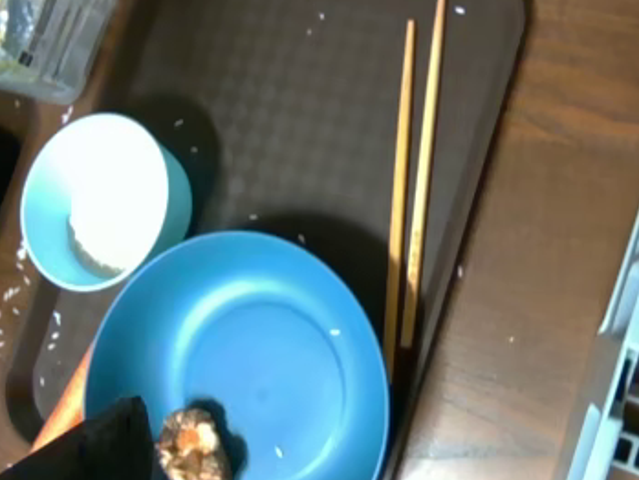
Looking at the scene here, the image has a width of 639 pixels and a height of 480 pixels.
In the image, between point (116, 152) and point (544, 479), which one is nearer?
point (544, 479)

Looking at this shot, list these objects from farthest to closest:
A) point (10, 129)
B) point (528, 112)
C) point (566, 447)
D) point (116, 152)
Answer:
point (10, 129) → point (116, 152) → point (528, 112) → point (566, 447)

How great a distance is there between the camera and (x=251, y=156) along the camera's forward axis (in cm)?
42.9

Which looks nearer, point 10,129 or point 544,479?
point 544,479

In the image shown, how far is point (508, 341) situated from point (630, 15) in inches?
8.51

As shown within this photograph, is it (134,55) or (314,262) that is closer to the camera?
(314,262)

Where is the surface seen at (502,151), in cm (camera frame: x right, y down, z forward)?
(11.6, -5.6, 36.3)

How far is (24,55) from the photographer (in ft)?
1.453

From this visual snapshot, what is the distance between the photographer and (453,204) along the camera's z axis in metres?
0.367

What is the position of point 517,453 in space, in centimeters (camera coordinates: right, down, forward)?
(11.6, 12.5, 33.8)

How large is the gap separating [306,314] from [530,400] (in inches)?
5.89

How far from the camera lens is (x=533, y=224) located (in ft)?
1.149

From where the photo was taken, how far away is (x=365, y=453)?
1.131 feet

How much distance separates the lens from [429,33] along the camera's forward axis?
0.388 metres

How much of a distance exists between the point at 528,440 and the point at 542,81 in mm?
220

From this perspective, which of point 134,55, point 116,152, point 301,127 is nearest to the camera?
point 301,127

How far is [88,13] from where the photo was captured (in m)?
0.477

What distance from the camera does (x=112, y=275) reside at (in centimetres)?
44.0

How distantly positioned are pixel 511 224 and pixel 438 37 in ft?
0.438

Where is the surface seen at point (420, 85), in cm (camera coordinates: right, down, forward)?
(6.7, -10.2, 38.5)

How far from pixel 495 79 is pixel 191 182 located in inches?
8.91

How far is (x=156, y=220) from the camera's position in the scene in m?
0.399

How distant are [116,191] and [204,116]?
0.084m
